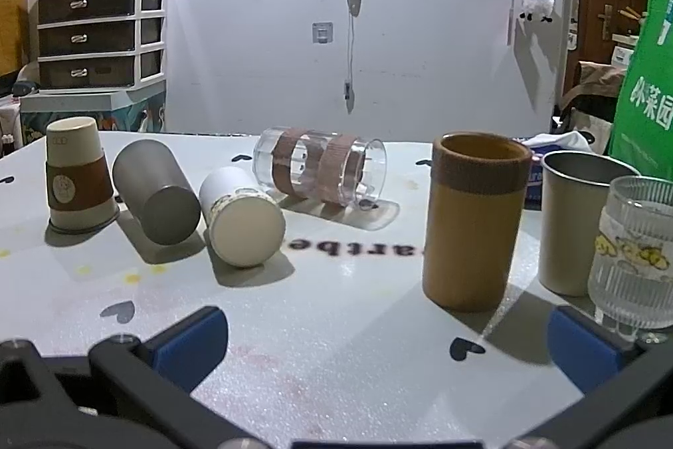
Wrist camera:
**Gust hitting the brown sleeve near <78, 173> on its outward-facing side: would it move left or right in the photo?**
right

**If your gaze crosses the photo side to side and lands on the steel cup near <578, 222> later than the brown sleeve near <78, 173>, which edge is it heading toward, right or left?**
right

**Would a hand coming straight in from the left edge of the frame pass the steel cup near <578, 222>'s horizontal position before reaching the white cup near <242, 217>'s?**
no

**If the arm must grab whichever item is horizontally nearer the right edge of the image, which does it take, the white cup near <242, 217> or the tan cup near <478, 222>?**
the tan cup

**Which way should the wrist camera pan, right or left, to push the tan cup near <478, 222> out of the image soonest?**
left

